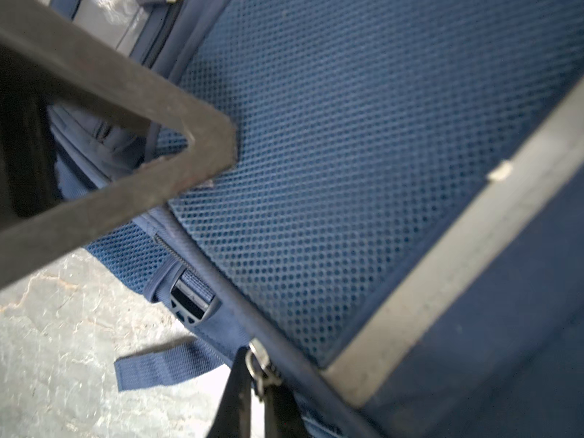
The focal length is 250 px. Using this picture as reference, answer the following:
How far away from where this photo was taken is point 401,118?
6.8 centimetres

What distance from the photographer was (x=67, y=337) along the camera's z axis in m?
0.219

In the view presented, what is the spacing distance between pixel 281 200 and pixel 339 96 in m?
0.032

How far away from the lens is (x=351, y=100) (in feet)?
0.232

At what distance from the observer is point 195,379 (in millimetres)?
184

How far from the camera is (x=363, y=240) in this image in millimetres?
68

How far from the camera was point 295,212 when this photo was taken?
0.234 feet

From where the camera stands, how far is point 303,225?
71 mm

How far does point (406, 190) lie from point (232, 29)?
74mm

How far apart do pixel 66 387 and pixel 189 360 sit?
154 millimetres

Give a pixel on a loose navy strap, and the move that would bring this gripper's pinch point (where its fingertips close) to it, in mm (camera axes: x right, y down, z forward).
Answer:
[166, 364], offset (-88, 60, 92)

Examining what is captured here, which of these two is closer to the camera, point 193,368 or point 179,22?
point 179,22

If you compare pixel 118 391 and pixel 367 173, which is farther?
pixel 118 391

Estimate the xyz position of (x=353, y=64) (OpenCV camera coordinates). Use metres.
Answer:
(0.017, -0.041, 0.072)

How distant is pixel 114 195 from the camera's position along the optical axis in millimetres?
55

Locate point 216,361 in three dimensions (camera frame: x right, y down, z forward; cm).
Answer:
(-5.8, 10.2, 18.0)

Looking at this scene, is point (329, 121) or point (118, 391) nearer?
point (329, 121)

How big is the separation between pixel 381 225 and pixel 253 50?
0.064m
